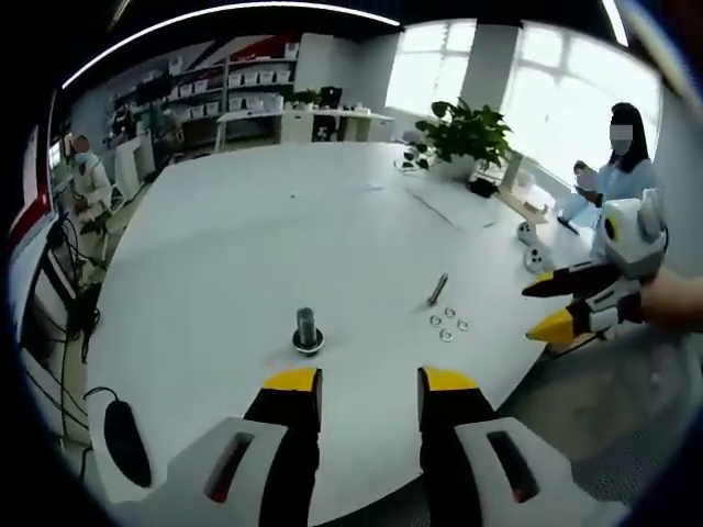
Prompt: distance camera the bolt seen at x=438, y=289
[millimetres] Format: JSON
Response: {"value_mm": 327}

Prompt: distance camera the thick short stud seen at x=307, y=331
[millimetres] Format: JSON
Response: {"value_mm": 231}

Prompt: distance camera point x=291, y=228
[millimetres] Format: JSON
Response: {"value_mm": 439}

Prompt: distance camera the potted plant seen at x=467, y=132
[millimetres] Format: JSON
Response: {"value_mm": 705}

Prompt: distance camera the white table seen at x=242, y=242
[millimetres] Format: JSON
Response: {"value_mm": 388}

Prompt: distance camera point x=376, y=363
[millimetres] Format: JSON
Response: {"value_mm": 264}

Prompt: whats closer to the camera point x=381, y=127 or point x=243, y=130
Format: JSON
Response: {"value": "point x=381, y=127"}

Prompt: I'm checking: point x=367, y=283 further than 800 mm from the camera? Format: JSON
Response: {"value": false}

